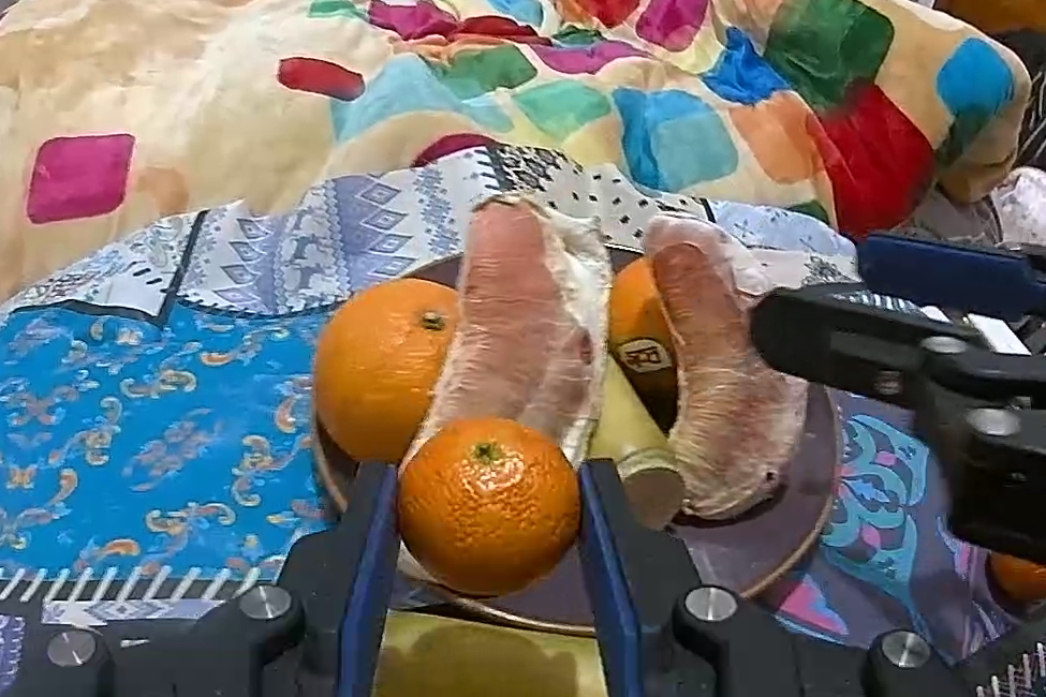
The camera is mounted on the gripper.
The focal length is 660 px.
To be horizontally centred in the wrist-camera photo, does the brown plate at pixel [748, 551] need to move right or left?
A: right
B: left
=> B
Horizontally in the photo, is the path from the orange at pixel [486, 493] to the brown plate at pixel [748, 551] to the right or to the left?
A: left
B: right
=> B
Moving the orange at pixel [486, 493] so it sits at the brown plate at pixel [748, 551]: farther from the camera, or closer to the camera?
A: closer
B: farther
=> B
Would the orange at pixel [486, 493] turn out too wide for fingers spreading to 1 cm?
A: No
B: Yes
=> B
